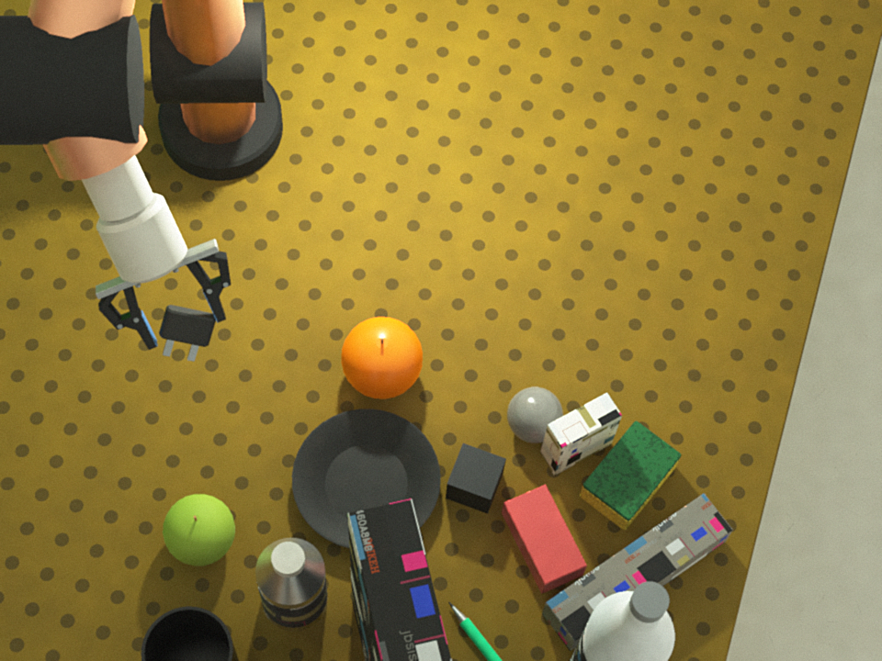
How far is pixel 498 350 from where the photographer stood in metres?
1.78

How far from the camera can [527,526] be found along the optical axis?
166.2 cm

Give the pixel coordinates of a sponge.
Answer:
(629,475)

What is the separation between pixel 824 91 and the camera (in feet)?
6.30

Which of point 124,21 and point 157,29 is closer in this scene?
point 124,21

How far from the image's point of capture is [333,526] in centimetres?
167.8

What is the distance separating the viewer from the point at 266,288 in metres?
1.80

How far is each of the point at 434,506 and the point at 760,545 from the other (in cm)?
90.0

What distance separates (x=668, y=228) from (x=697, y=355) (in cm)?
15.2

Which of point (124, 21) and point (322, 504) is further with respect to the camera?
point (322, 504)

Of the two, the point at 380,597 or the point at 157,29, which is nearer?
the point at 380,597

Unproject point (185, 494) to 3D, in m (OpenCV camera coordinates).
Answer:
(-0.257, 0.165, 1.700)

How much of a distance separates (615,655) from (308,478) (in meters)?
0.40

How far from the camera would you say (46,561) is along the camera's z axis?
1.67 m

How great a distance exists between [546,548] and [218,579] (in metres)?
0.32

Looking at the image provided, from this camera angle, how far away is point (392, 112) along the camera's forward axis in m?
1.89

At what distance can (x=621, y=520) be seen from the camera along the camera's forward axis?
1.68 m

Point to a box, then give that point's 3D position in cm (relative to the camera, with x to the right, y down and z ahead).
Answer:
(639, 565), at (19.3, 22.9, 164.3)

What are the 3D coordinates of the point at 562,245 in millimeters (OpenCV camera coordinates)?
(131, -92, 1829)
